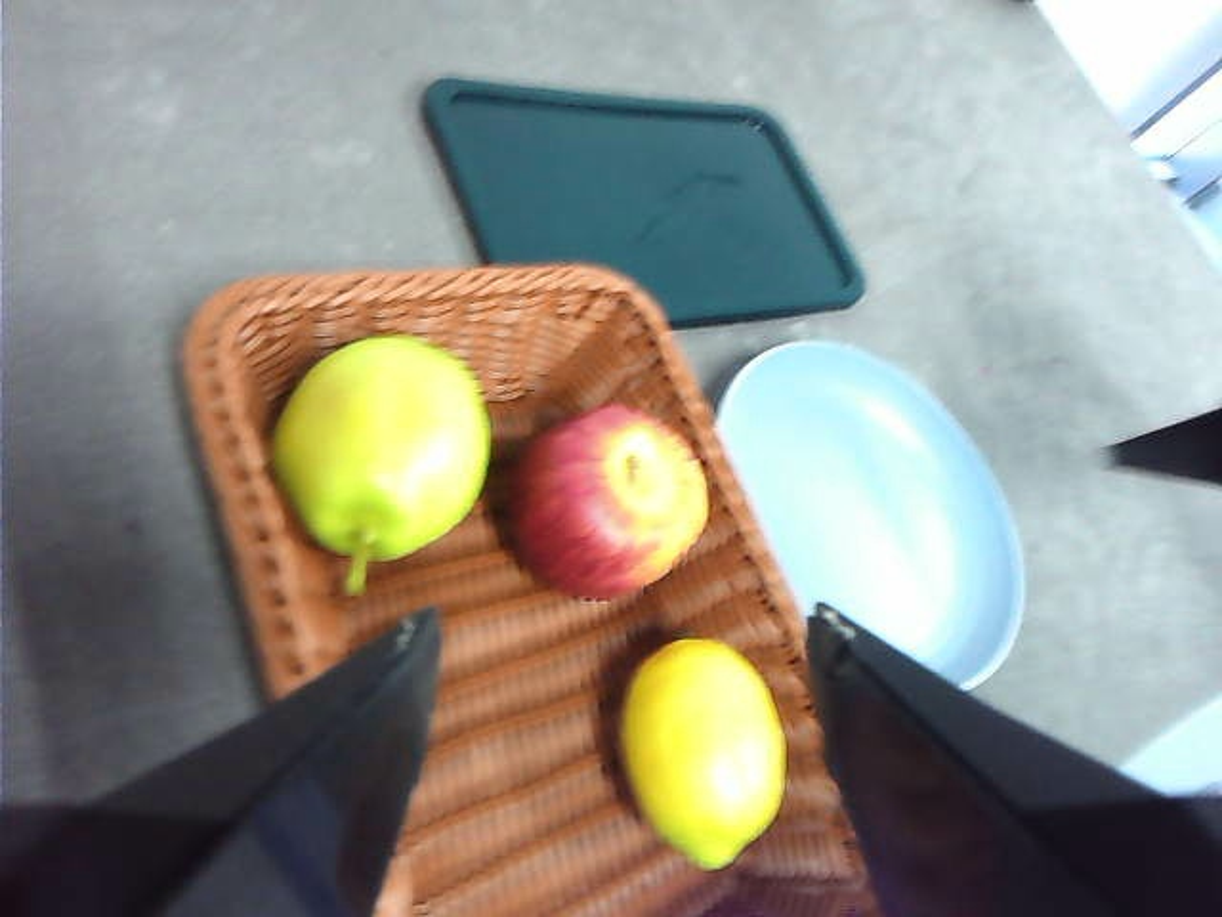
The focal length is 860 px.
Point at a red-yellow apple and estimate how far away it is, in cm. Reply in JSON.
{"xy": [608, 501], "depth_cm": 31.2}
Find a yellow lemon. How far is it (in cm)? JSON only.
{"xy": [705, 751], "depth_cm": 29.9}
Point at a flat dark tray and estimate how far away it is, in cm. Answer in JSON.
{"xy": [640, 191], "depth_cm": 51.7}
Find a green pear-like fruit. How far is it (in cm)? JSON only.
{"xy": [379, 446], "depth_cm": 27.7}
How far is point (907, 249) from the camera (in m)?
0.629
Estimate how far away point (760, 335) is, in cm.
51.4
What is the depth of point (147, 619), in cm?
29.9
